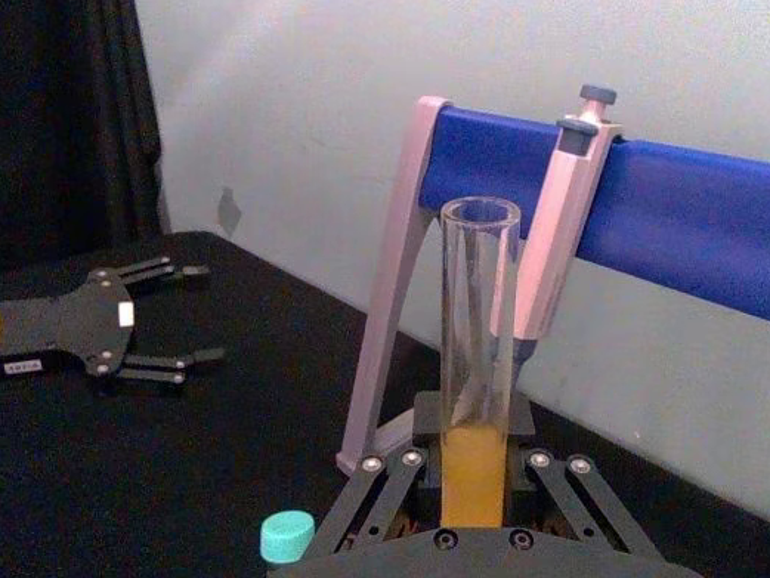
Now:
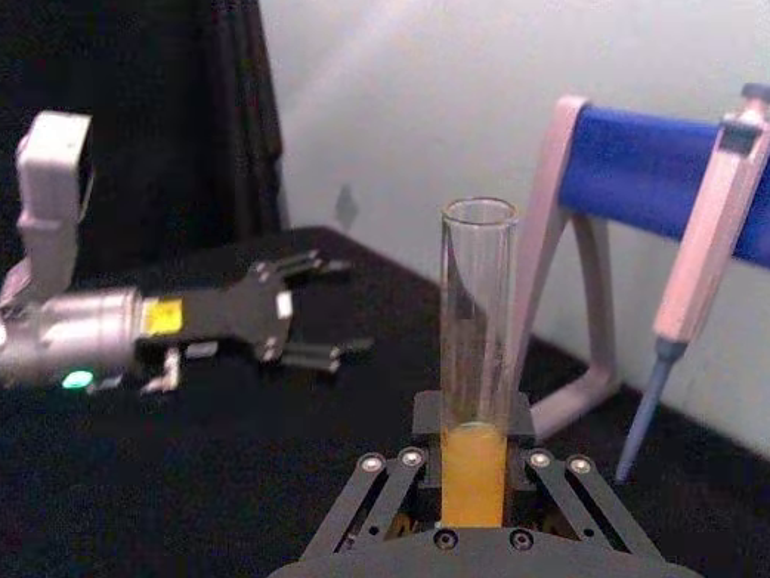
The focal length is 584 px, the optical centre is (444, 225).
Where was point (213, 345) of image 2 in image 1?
[35, 361]
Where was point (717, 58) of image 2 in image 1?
[577, 65]
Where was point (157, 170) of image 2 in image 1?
[12, 170]
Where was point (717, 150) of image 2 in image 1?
[557, 149]
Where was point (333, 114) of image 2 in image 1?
[213, 114]
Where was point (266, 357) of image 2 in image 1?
[99, 371]
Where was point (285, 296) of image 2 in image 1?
[127, 305]
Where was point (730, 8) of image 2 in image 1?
[588, 17]
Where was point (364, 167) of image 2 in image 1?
[245, 171]
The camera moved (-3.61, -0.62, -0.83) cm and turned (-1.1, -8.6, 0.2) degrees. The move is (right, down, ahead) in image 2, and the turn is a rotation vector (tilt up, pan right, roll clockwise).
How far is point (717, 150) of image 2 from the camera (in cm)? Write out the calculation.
In image 1: (557, 149)
Lens distortion: small
With the camera's turn undone = (557, 149) rotated by (1.1, 8.6, -0.2) degrees = (652, 134)
Disparity in x = 652 - 717 = -65 px
Pixels from centre = 652 - 444 = 208 px
Depth = (focal length * move right - pixels from centre * move ahead) / disparity = (584 * (-3.61) - 208 * (-0.83)) / (-65) = (-2108.24 - (-172.64)) / (-65) = -1935.6 / (-65) = 29.8 cm
